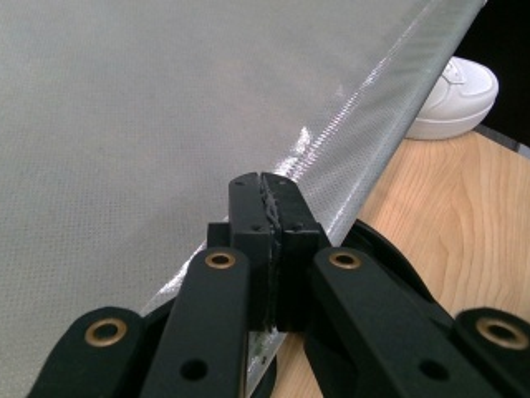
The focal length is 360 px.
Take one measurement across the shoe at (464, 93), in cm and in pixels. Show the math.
Physical span ≈ 10.7 cm
Edges: (438, 138), (481, 65)
Apparent span = sqrt((481 - 438)^2 + (138 - 65)^2) = 85 px
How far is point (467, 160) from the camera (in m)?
0.432
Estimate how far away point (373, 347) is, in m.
0.052
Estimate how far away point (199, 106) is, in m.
0.144
